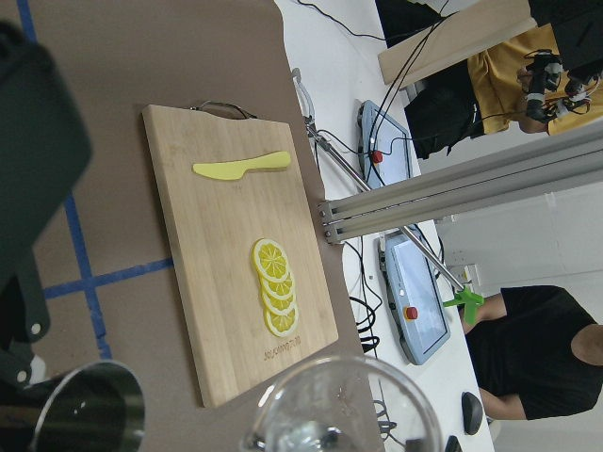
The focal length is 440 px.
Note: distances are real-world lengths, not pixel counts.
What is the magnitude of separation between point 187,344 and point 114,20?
361 mm

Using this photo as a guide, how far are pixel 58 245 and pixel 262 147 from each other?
0.953 ft

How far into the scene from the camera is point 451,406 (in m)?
1.131

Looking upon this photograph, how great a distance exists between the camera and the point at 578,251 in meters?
2.154

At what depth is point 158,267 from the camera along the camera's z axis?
452 millimetres

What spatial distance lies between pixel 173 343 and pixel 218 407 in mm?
81

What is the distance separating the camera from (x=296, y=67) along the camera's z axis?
92.0cm

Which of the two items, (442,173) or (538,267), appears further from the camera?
(538,267)

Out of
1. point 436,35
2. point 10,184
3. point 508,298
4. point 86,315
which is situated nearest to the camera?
point 10,184

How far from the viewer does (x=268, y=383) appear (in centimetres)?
53.5

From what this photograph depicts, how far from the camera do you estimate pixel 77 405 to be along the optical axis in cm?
17.0

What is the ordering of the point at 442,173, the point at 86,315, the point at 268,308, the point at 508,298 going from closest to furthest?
the point at 86,315, the point at 268,308, the point at 442,173, the point at 508,298

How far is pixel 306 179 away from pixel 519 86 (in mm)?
1119

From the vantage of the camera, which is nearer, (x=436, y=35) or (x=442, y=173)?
(x=442, y=173)

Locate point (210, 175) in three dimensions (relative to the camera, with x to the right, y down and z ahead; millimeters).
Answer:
(-107, -57, 509)

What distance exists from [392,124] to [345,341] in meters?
0.682

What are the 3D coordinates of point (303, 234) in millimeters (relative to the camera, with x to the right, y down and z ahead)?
(2, 14, 622)

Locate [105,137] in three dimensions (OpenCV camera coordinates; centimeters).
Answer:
(-19.8, -8.8, 43.9)

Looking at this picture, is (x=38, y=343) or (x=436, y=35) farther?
(x=436, y=35)

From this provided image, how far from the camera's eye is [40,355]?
0.351 m

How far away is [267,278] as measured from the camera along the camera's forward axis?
0.531 metres

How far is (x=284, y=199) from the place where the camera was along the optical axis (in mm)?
603

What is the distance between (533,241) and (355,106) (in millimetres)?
1642
